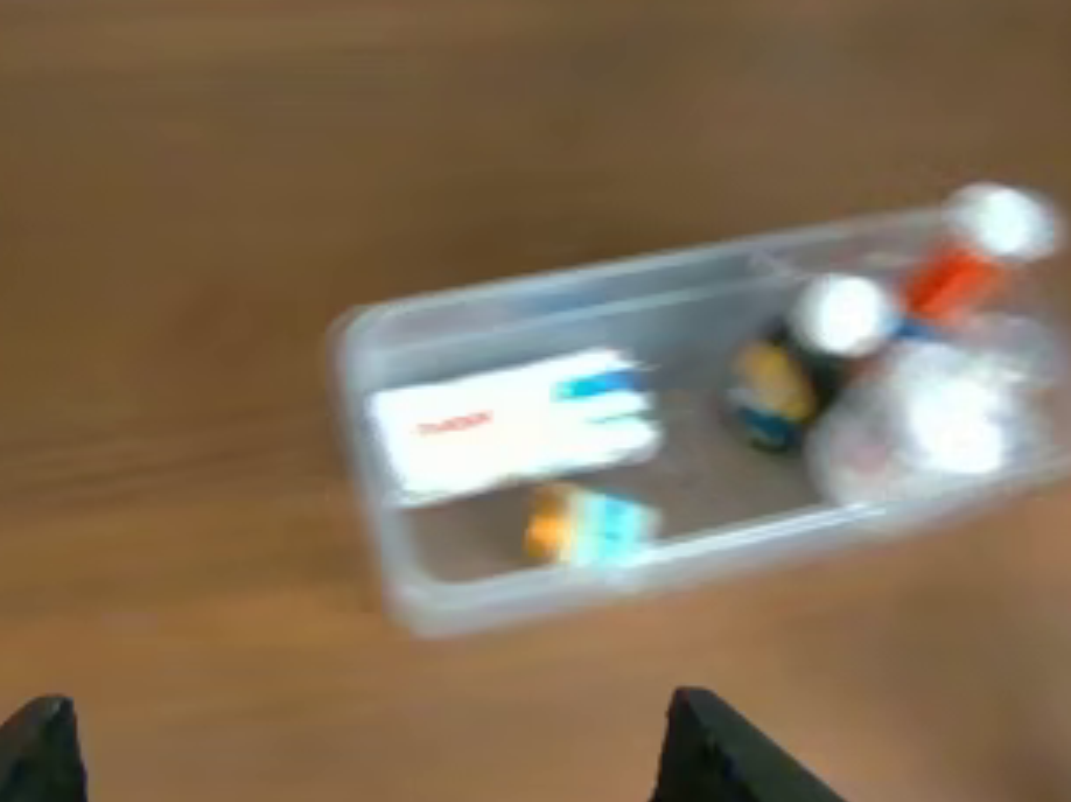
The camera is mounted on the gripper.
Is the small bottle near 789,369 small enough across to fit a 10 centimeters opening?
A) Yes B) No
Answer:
A
